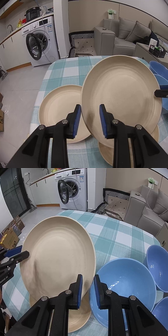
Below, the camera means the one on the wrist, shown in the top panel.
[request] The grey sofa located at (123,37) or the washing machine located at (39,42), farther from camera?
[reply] Farther: the grey sofa
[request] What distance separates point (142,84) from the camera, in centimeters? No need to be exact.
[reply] 16 centimeters.
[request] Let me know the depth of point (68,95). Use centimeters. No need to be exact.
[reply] 29 centimeters, roughly.
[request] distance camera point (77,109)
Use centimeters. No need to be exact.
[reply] It's roughly 10 centimeters from the lens.
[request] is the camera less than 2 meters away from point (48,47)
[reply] Yes.
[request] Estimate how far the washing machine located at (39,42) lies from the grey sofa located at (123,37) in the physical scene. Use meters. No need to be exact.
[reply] Roughly 1.43 meters in a straight line.
